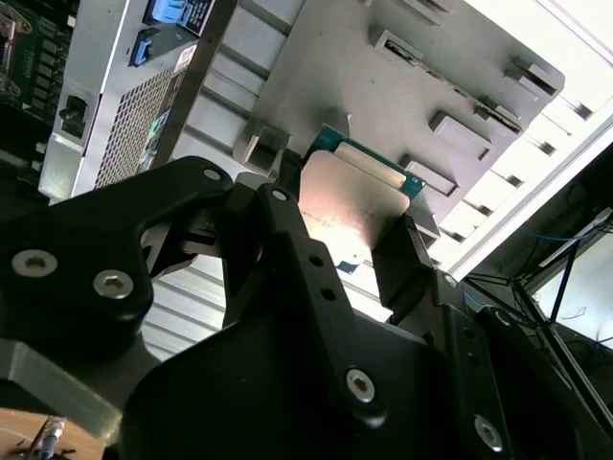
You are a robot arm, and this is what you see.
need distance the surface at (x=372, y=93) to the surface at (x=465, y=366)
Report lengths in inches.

11.1 inches

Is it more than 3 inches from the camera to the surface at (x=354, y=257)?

Yes

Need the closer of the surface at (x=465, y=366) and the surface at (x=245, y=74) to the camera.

The surface at (x=465, y=366)

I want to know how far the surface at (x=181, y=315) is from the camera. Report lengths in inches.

19.2 inches

